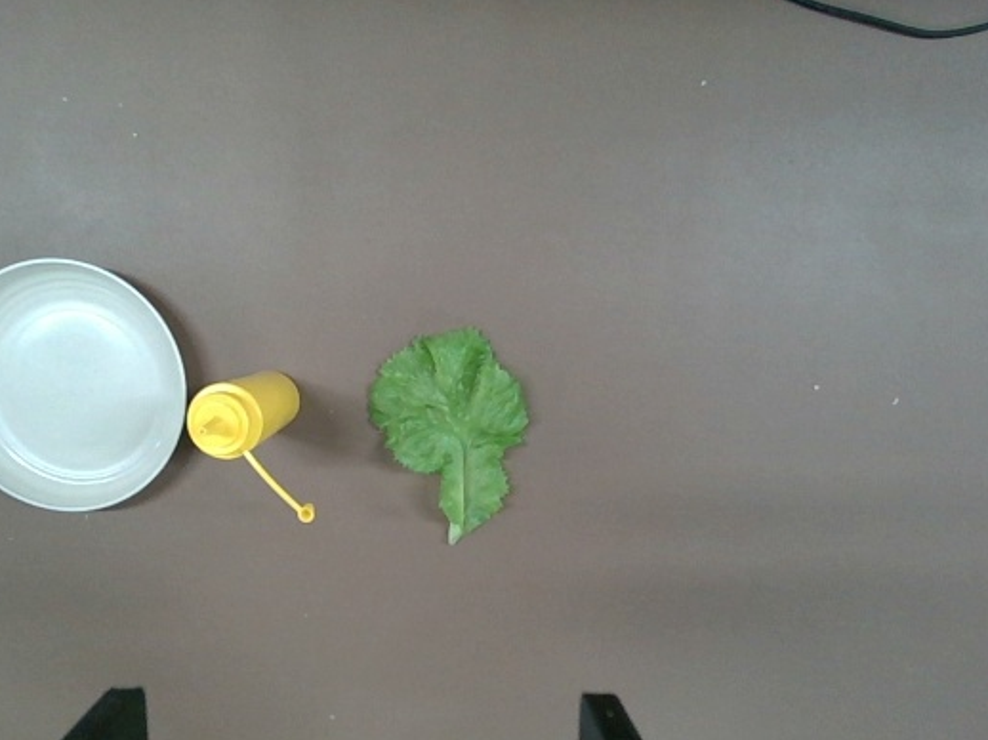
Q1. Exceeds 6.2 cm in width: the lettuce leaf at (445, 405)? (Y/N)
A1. Y

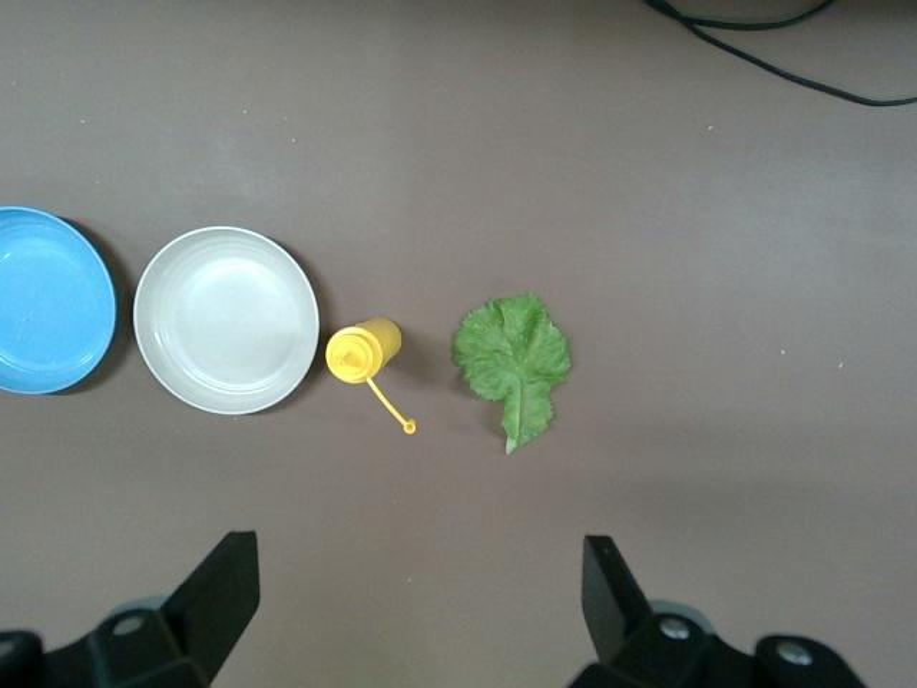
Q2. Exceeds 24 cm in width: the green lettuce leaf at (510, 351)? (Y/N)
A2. N

